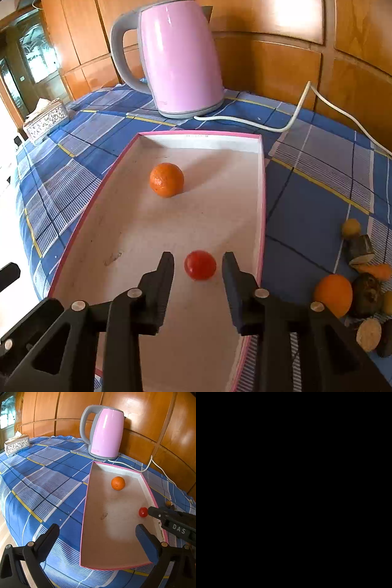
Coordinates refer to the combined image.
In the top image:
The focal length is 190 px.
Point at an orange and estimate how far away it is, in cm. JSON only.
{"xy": [167, 180], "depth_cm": 19.3}
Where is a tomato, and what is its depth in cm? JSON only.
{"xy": [200, 265], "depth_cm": 14.4}
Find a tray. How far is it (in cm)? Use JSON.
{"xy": [260, 189], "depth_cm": 18.2}
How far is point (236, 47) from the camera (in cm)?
31.2
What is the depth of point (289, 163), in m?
0.232
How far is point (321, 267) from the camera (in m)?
0.153
